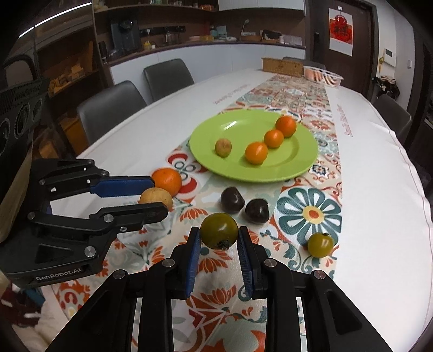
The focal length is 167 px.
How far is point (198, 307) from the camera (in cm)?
12.6
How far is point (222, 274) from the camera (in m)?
0.15
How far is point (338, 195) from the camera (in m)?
0.20
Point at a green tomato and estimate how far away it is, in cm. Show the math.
Location: (218, 230)
Edge pixels: (200, 231), (238, 231)
Size in the image = 238 − 200 = 38 px
Physical size ≈ 2.7 cm
Depth = focal length × physical size / size in the image = 167 × 2.7 / 38 = 11.9 cm
